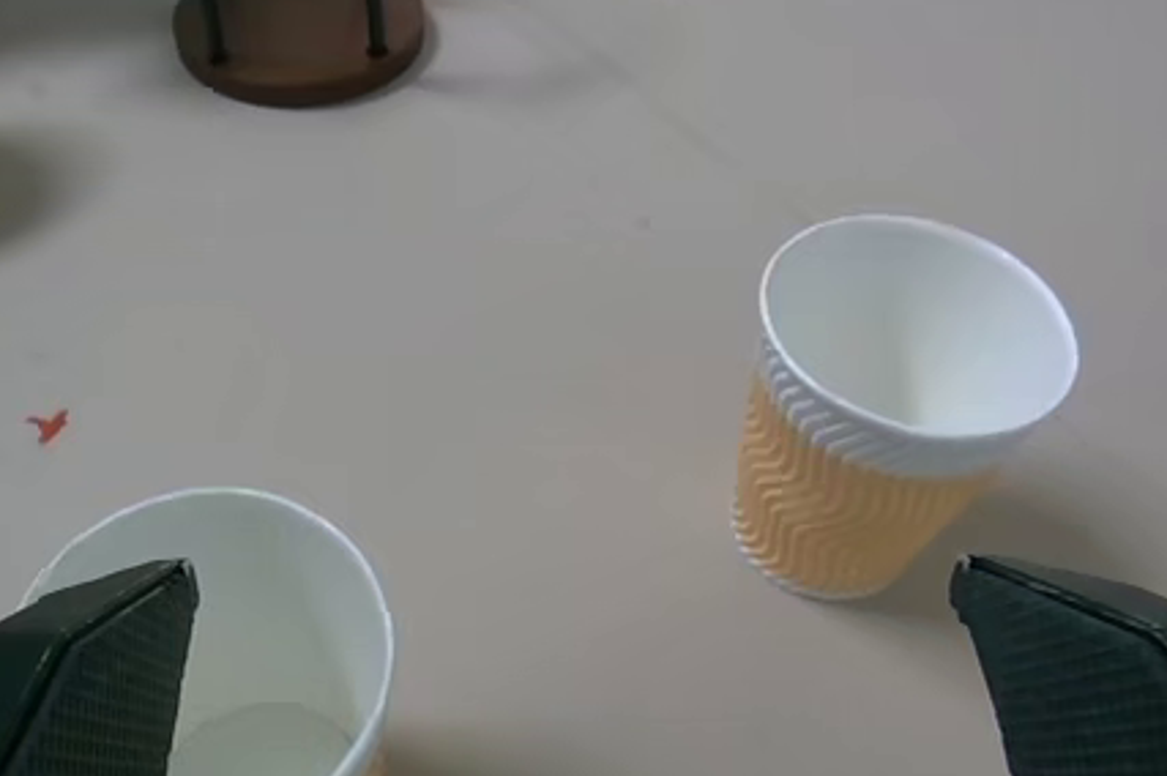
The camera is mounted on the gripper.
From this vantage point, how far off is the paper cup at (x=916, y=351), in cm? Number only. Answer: 28.6
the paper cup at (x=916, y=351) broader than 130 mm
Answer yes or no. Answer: No
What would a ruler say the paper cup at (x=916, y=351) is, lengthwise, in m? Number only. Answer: 0.097
